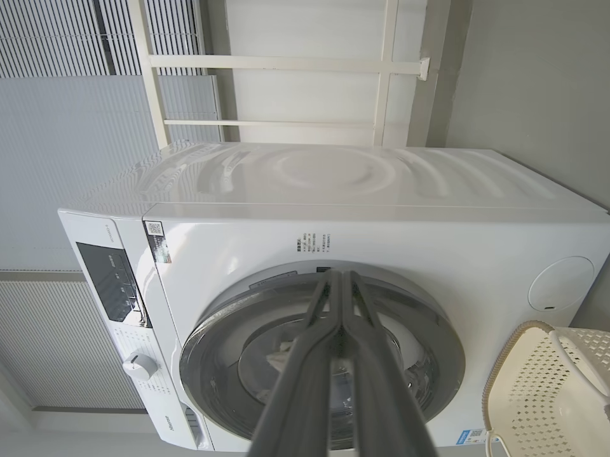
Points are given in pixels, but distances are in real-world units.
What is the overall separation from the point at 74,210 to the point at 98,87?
86.2 centimetres

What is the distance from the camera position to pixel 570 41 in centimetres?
49.0

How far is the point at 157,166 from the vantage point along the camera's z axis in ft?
1.760

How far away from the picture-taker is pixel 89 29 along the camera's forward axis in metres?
0.983

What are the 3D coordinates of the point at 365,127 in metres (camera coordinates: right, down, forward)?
(0.220, -0.372, 1.123)

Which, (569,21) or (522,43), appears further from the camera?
(522,43)

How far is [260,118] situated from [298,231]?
0.866 meters

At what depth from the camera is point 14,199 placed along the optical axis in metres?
1.229

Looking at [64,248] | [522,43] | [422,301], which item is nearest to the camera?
[422,301]

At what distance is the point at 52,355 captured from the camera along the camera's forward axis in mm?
1450

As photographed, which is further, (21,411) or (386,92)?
(21,411)

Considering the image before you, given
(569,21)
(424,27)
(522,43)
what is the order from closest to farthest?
1. (569,21)
2. (522,43)
3. (424,27)

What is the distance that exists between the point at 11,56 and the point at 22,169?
38.3 centimetres

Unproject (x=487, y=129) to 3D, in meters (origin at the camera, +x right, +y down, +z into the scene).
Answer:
(0.471, -0.257, 0.763)

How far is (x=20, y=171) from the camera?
1182 mm

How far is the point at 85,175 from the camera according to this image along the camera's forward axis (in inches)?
46.49

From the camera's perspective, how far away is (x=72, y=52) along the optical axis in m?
1.014

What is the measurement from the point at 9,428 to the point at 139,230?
1950mm

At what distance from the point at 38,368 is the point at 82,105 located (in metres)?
1.243

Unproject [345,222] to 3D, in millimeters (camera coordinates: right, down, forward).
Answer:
(49, -7, 378)

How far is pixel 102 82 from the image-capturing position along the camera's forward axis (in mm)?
1045

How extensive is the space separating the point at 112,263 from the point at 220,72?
85.4cm

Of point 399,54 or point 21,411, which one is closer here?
point 399,54
